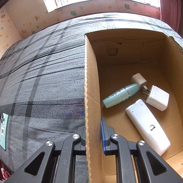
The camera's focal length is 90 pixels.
The distance between the lens and pixel column 27, row 135 is 18.2 centimetres.
From the viewpoint of this photo, the box at column 91, row 84 is 10.8 centimetres away.
By my estimate, the beige plug adapter at column 138, row 79 is 17.6 centimetres from the camera.
Of the two, pixel column 157, row 48 and the white charger at column 158, row 97, the farther is pixel column 157, row 48.
Looking through the camera, the pale green bottle at column 120, row 95 is about 17.2 centimetres away.
Comparing the white remote at column 146, row 126 and pixel column 21, row 79, the smaller distance from the camera belongs to the white remote at column 146, row 126.
